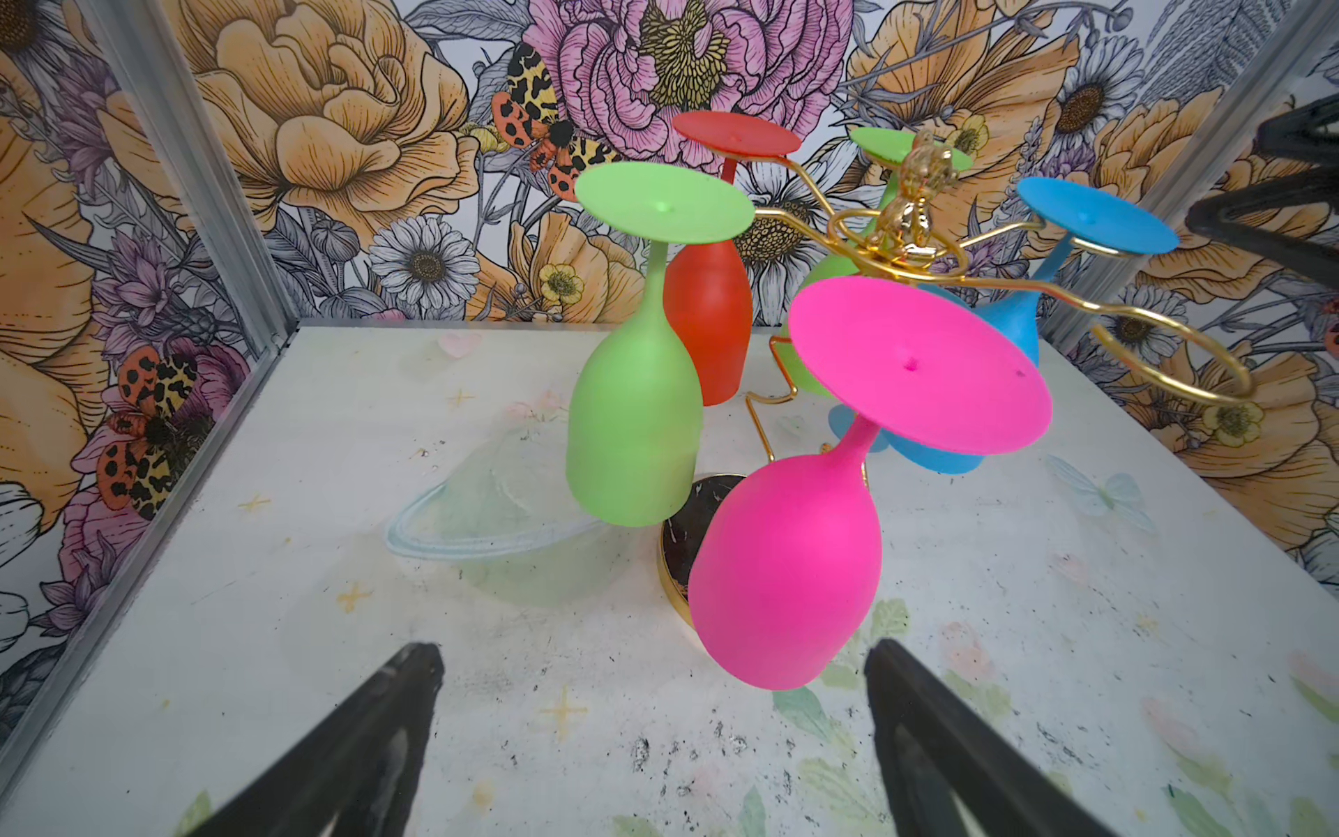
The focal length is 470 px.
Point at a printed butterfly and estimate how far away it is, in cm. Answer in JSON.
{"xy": [141, 466], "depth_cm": 42.7}
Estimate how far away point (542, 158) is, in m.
0.54
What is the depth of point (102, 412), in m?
0.39
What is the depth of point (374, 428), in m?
0.48
